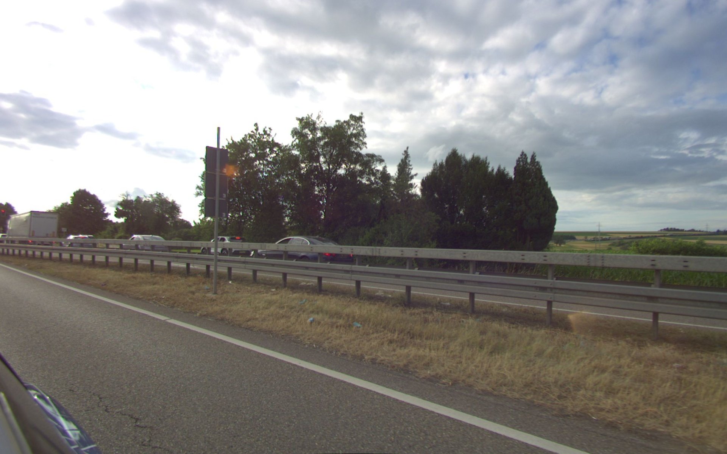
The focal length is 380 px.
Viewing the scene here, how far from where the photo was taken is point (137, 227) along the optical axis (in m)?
48.1

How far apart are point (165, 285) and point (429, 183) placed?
20609 millimetres

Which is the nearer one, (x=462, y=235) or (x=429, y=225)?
(x=429, y=225)

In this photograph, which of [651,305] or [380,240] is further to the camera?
[380,240]

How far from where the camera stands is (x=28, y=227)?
41627mm

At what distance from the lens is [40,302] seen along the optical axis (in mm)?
8049

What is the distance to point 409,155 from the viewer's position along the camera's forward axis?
31693 mm

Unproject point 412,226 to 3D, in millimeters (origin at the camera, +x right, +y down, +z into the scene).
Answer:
(3236, 59, 22190)

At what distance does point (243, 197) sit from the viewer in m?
32.1

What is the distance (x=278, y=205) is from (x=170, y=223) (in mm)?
21137

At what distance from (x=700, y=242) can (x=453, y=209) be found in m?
76.5

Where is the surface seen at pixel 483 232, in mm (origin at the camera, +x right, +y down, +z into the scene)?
(8386, 425, 25139)

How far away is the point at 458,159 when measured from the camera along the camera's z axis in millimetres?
27285

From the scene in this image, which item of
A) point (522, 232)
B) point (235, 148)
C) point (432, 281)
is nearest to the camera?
point (432, 281)

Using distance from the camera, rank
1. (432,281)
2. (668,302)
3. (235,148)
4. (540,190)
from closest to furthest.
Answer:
1. (668,302)
2. (432,281)
3. (540,190)
4. (235,148)

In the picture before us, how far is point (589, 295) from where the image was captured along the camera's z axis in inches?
207

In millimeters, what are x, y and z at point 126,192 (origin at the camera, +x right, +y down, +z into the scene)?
(-29996, -4140, 48949)

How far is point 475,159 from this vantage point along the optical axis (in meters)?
26.7

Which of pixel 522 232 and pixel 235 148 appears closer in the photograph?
pixel 522 232

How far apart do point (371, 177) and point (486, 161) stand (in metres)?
8.31

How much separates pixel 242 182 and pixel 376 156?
1129cm

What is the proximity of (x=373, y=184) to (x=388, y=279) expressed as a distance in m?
19.9

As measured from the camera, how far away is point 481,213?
2541 centimetres
